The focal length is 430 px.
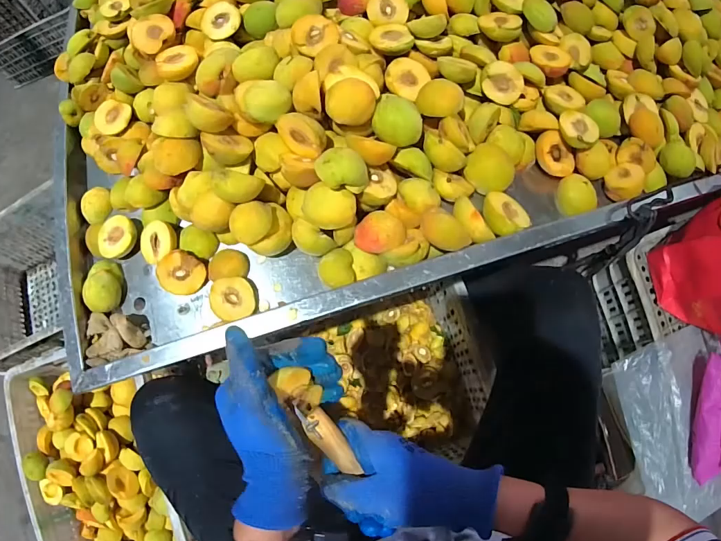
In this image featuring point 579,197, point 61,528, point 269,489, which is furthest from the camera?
point 61,528

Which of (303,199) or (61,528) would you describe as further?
(61,528)

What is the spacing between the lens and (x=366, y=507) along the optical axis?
0.28 metres

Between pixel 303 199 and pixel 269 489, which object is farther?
pixel 303 199

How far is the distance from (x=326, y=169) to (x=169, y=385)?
0.30 metres

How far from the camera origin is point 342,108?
46.8 centimetres

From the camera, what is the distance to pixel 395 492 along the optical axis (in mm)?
278

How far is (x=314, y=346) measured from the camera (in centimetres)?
33.2

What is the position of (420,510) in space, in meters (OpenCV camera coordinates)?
(0.048, 0.169, 0.270)

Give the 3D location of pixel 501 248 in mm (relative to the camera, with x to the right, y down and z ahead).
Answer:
(169, -29, 493)

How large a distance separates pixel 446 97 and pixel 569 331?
313 mm

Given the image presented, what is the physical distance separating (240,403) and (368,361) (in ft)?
1.87

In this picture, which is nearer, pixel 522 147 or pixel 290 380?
pixel 290 380

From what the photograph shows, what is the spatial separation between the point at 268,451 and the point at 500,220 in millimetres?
382

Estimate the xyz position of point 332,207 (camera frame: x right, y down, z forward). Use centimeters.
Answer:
(-3.1, -7.2, 48.0)

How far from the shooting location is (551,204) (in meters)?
0.60

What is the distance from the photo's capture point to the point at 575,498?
25.8cm

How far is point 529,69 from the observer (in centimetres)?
55.4

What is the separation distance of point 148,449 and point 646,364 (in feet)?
2.62

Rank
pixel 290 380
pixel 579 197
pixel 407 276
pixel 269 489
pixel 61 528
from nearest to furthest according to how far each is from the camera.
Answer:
pixel 269 489
pixel 290 380
pixel 407 276
pixel 579 197
pixel 61 528

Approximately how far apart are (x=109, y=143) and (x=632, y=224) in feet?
2.60

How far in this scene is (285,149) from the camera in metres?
0.52

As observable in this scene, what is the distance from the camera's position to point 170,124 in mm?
485
